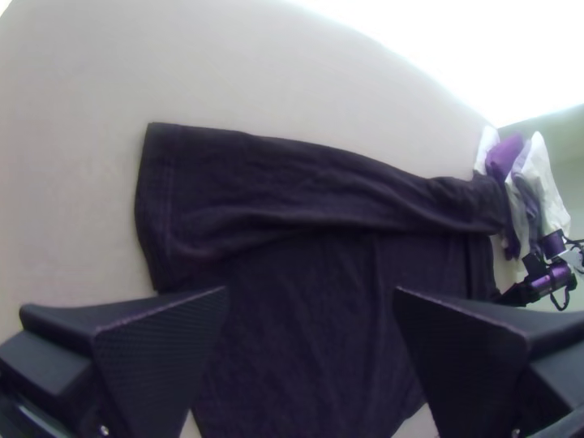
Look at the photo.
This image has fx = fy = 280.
The long strip @ (289, 182) appears at a camera distance of 28.2 centimeters.
By my estimate, point (236, 313) is 23.9 centimeters from the camera.
The camera depth at point (96, 341) is 4.0 centimeters.
